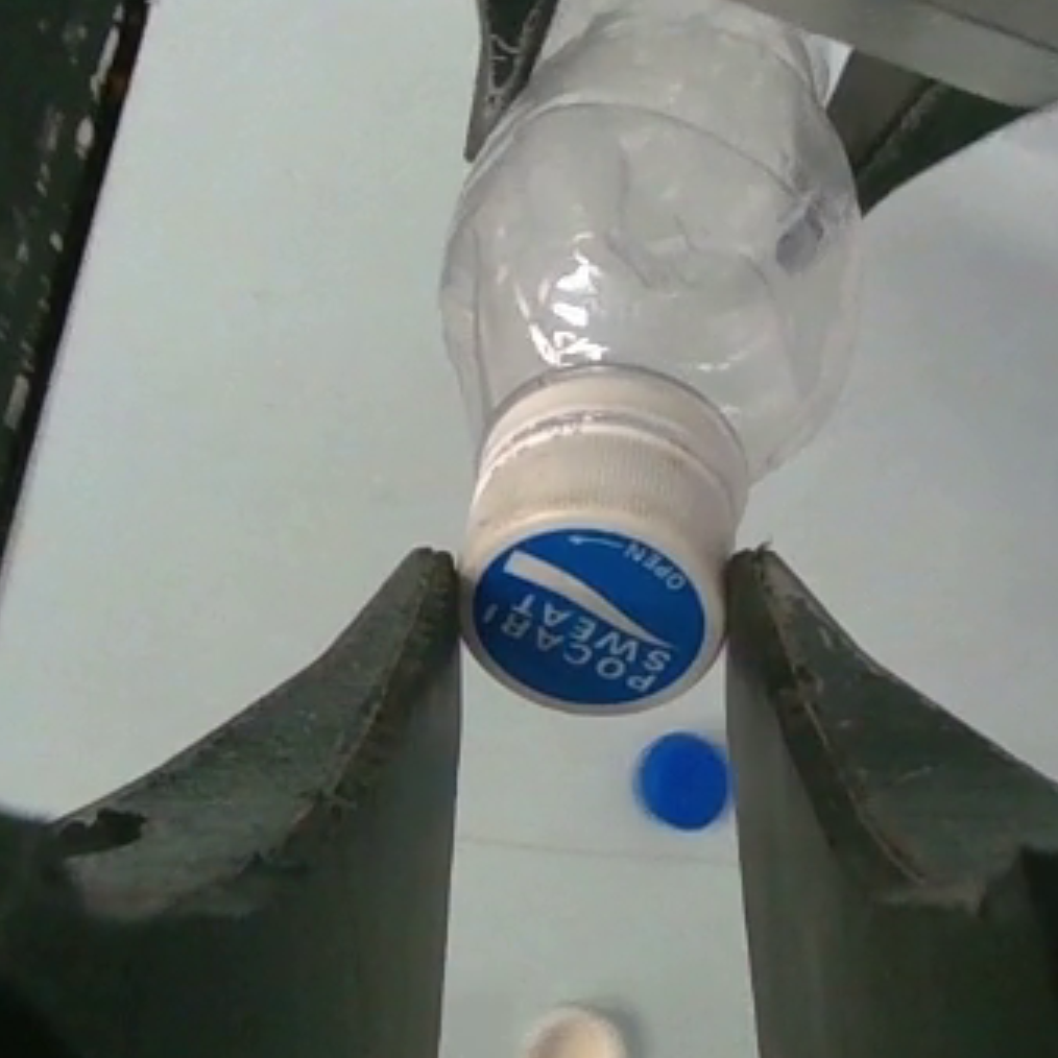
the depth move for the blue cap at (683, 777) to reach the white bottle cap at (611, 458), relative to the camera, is closer
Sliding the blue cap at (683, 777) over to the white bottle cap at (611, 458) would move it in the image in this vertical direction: up.
